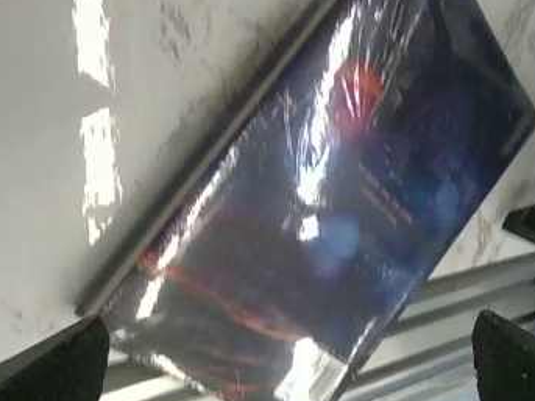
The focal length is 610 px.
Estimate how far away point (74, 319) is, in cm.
24.9
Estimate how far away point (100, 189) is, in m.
0.234
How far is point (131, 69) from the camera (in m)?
0.223
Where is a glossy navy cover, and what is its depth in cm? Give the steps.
Location: (272, 284)
Edge pixels: (195, 385), (478, 8)
Apparent size = sqrt((478 - 195)^2 + (385 - 8)^2) = 471 px
Real size: about 21.3 cm
Distance from the camera = focal length * real size / apparent size = 610 * 21.3 / 471 = 27.6 cm
